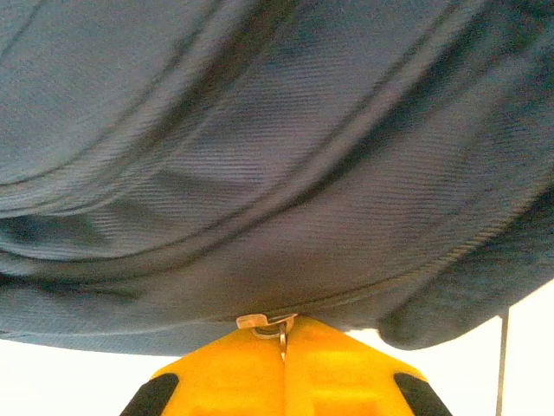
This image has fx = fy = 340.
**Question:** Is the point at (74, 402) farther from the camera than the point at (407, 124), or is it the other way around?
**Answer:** the point at (74, 402)

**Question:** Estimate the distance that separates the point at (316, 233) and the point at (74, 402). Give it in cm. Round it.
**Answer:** 12 cm

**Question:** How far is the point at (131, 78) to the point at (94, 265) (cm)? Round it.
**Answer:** 5 cm

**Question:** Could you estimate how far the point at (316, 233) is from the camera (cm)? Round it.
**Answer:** 8 cm

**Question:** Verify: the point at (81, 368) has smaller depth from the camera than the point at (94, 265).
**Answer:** no

